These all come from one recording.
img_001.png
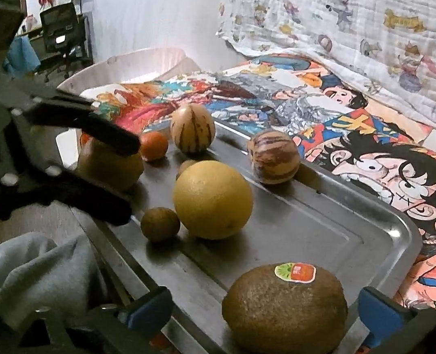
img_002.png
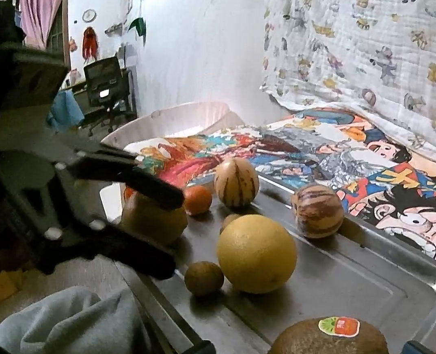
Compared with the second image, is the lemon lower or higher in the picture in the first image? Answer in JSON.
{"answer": "higher"}
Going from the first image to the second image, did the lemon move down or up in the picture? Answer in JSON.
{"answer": "down"}
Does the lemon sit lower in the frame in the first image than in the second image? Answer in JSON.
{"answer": "no"}
